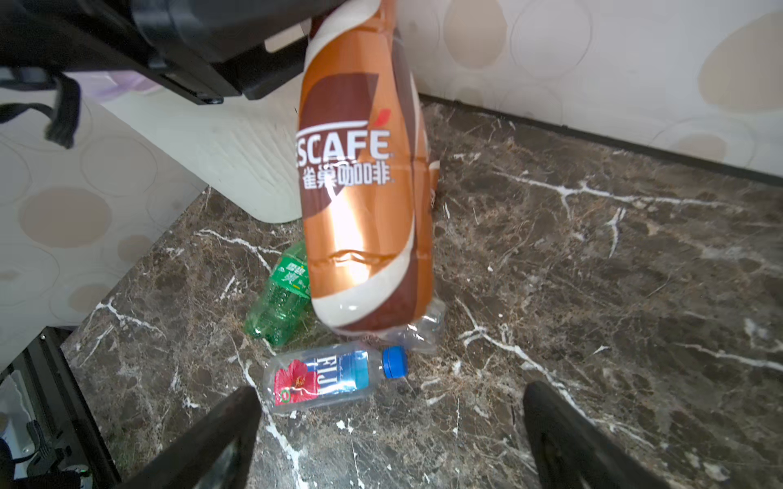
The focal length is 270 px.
Are both of these false from the camera's view: 'the green bottle at [280, 296] is right of the gripper' and 'the gripper is left of the green bottle at [280, 296]'?
yes
If you convert top-origin pixel y to y-up coordinates using y' = height - y, which has the smaller y', the green bottle at [280, 296] or the brown-wrapped plastic bottle at [359, 190]?
the green bottle
